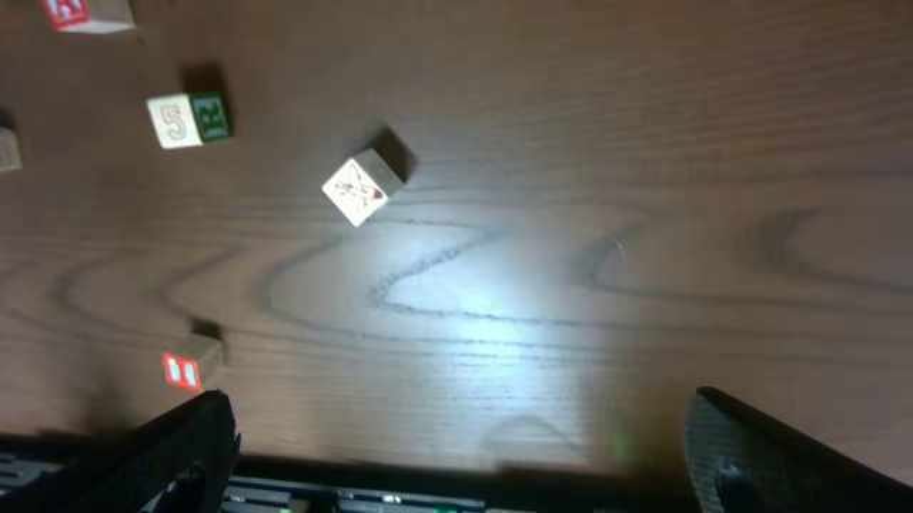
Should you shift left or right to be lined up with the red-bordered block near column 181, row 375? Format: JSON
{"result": "left"}
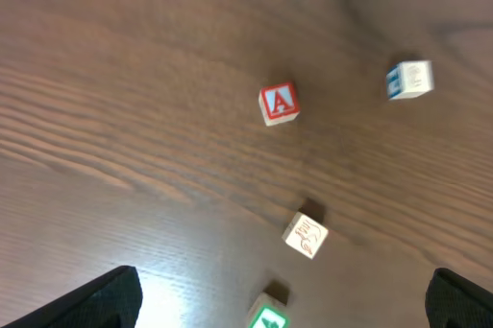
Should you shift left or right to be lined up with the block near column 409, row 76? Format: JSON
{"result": "right"}
